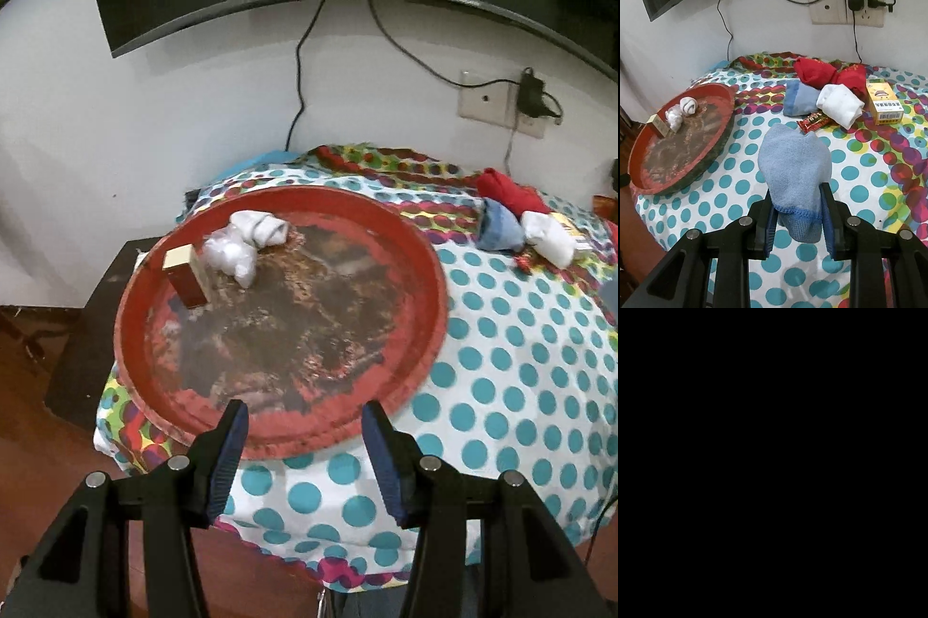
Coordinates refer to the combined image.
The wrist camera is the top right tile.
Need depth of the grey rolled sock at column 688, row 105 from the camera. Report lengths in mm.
Around 372 millimetres.
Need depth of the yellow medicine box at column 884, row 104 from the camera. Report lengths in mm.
Around 265 millimetres.
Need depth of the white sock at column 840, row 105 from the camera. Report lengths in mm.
Around 249 millimetres.
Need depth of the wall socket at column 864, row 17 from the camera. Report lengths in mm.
Around 298 millimetres.
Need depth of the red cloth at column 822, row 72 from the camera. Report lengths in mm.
Around 297 millimetres.
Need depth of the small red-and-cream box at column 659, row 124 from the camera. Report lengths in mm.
Around 344 millimetres.
